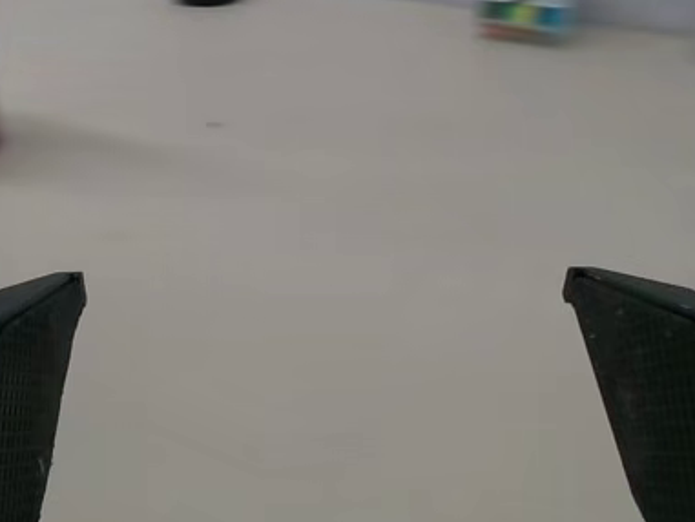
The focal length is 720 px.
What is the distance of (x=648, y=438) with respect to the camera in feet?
0.290

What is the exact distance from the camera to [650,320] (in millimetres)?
88

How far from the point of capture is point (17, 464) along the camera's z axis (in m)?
0.073

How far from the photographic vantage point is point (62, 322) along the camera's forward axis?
0.090 m

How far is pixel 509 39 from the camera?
595 mm

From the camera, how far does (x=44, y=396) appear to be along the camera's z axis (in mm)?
82

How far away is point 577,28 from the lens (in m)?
0.629
